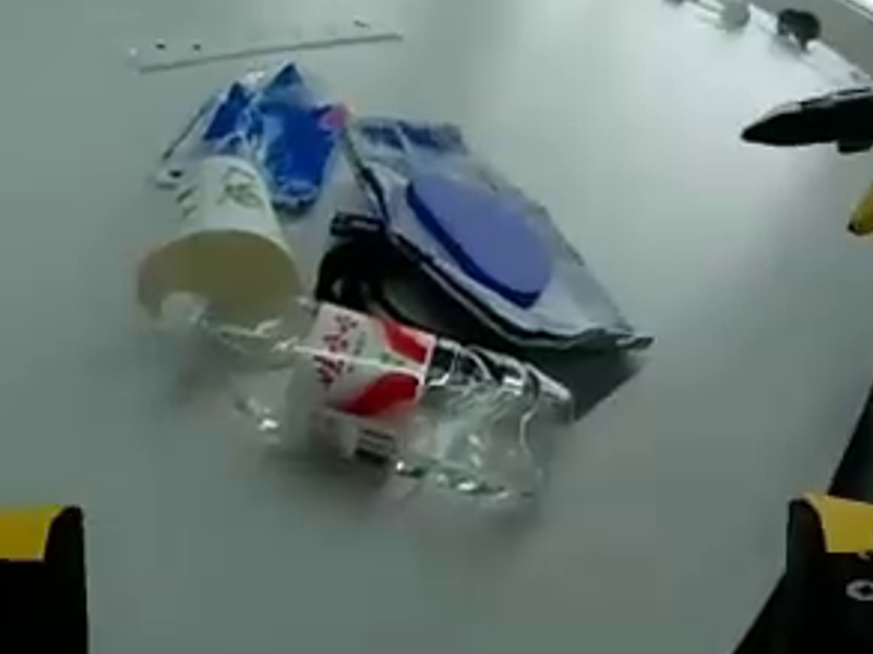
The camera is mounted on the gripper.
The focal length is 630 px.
Input: How much length does the plastic bottle at (333, 377) have?
Output: Around 0.158 m, longest side.
Input: Quick one: depth of the paper cup at (225, 258)?
Output: The camera is 0.262 m from the paper cup at (225, 258).
Input: Give me the width of the plastic bottle at (333, 377), please.
Output: Approximately 0.055 m.
Input: How distant is the paper cup at (225, 258) from the plastic bottle at (333, 377)?
Output: approx 0.075 m
